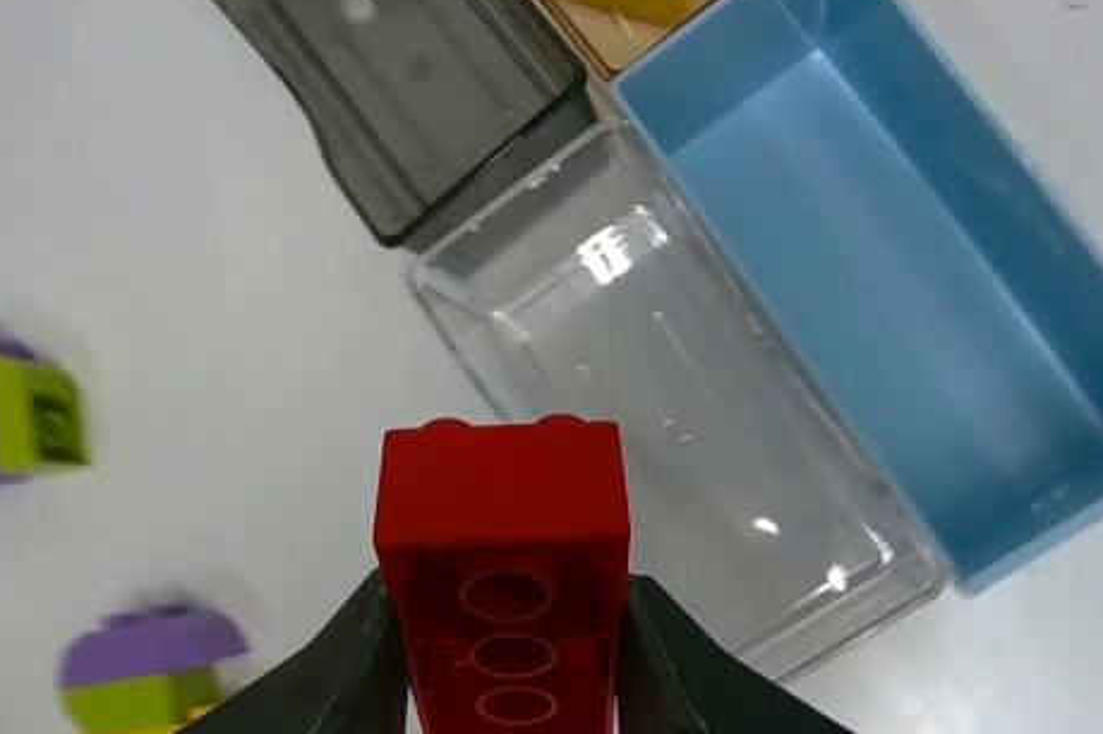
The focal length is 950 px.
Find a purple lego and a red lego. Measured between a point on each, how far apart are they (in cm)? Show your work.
Purple lego: pixel (164, 639), depth ~ 33.8 cm
Red lego: pixel (499, 519), depth ~ 11.9 cm
Offset in the image plane ~ 14.0 cm
Depth offset = 33.8 - 11.9 = 21.9 cm
Distance = sqrt(offset in the image plane**2 + depth offset**2) = sqrt(14.0**2 + 21.9**2) = 26.0 cm
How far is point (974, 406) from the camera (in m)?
0.30
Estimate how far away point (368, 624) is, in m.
0.12
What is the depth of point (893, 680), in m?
0.30
